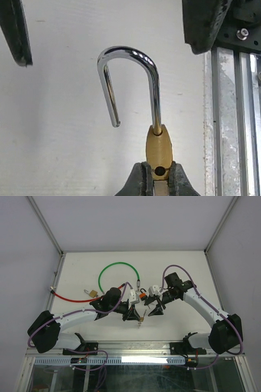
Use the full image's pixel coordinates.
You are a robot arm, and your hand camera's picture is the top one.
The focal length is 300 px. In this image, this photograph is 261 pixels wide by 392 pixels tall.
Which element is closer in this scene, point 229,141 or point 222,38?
point 229,141

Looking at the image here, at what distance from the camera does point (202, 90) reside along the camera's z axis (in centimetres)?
31.4

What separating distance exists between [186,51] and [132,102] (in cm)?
8.9

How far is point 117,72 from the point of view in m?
0.298

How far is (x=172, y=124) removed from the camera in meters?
0.291

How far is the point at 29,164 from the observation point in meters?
0.248

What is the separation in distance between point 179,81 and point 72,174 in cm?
14.1

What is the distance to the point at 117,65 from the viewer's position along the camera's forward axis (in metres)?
0.301

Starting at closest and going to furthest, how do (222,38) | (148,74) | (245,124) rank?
(148,74)
(245,124)
(222,38)

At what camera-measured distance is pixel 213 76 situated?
32.9 centimetres

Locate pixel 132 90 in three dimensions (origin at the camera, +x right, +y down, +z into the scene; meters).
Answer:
(0.002, -0.007, 0.295)

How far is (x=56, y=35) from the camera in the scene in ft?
0.975

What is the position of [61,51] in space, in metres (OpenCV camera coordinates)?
(-0.063, -0.042, 0.293)

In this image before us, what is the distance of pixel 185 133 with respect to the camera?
29.1 centimetres

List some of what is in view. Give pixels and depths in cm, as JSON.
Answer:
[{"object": "brass padlock", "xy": [159, 150], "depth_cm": 14.1}, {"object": "shackle", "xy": [155, 94], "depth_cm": 12.4}]

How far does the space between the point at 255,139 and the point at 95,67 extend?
18.3cm

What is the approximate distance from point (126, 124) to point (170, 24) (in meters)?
0.127

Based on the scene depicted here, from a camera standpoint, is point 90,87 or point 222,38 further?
point 222,38
